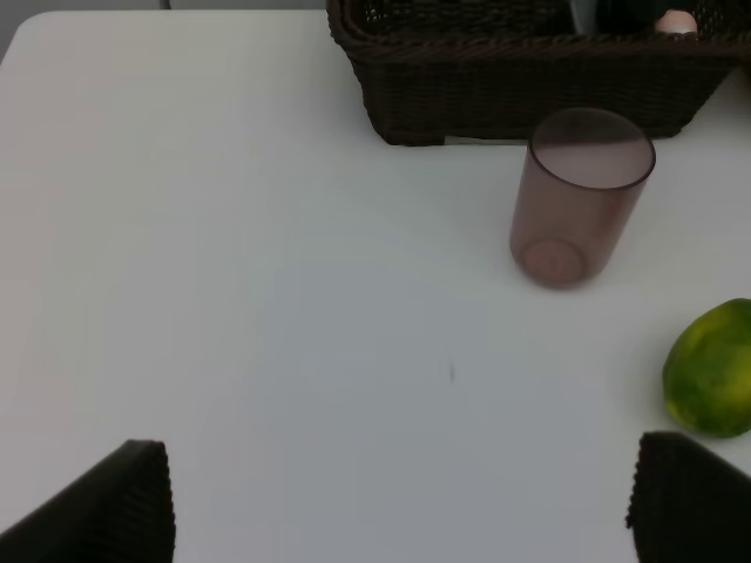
The real-world width of the pink-mauve cup at (577, 195) is close to 2.5 inches.
The depth of the dark brown basket at (493, 82) is 18.3 inches.
Physically, the pink-mauve cup at (577, 195) is about 4.2 inches in length.
The green fruit at (712, 367) has a depth from the camera of 13.6 inches.
